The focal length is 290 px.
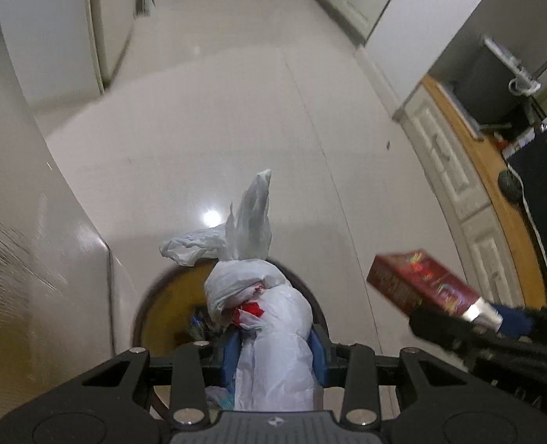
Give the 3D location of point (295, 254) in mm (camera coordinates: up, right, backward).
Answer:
(-77, 52, -686)

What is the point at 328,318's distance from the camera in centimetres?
63.3

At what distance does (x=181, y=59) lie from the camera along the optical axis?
0.95m

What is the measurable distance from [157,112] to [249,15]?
919mm

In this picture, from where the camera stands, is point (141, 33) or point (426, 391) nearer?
point (426, 391)

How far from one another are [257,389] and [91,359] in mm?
397

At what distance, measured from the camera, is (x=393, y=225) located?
2.635 ft

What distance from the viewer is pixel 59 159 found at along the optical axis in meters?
0.65

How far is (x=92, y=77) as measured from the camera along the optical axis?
27.71 inches

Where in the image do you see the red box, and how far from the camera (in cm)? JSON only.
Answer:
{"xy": [420, 286], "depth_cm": 15.0}

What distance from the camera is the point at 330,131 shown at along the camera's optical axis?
919mm

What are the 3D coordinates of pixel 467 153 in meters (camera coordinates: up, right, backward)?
(0.232, 0.589, -0.741)

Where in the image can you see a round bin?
(169, 310)

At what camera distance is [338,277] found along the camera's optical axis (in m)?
0.69

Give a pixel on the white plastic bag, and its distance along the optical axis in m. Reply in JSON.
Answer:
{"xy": [271, 322], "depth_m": 0.122}

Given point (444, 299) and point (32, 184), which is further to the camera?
point (32, 184)

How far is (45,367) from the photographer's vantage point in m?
0.20

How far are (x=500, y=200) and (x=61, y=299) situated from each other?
0.97m

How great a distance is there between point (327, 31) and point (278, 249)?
1.34 meters

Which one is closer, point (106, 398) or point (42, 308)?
point (106, 398)
